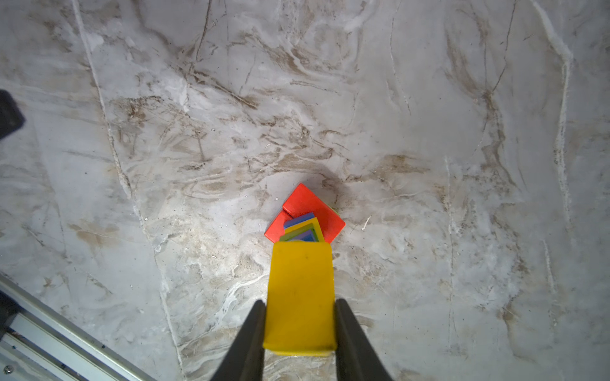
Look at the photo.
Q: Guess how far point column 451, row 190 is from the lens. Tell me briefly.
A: 25.6 cm from the camera.
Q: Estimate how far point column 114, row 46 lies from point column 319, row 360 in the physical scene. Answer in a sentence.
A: That's roughly 42.0 cm.
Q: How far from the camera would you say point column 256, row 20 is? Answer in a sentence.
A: I'd estimate 23.6 cm.
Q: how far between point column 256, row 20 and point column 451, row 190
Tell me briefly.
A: Approximately 29.0 cm.
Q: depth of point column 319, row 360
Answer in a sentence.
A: It's roughly 27.2 cm from the lens.
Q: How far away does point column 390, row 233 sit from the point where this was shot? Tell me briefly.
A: Somewhere near 25.9 cm.
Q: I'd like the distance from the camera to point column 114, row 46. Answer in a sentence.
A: I'd say 23.5 cm.
